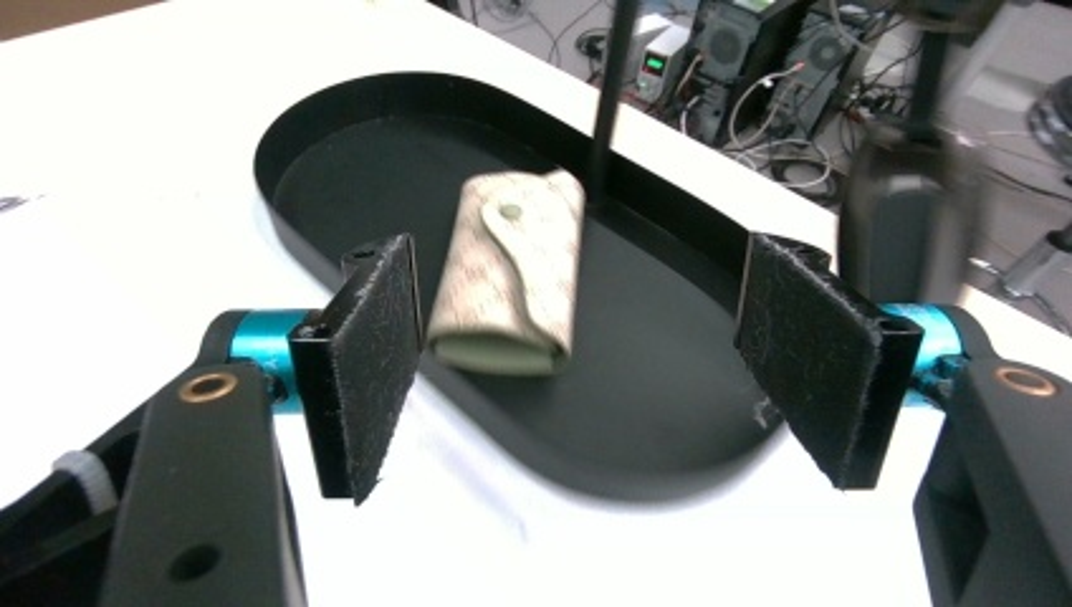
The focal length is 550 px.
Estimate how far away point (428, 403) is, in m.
0.224
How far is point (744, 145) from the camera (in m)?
1.493
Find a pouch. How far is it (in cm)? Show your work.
Location: (511, 271)
Opposite edges: (446, 264), (577, 276)
Apparent span = √((577 − 446)² + (276 − 264)²) = 132 px
Real span ≈ 5.7 cm
Depth = focal length × real span / apparent span = 550 × 5.7 / 132 = 23.8 cm
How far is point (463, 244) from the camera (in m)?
0.246
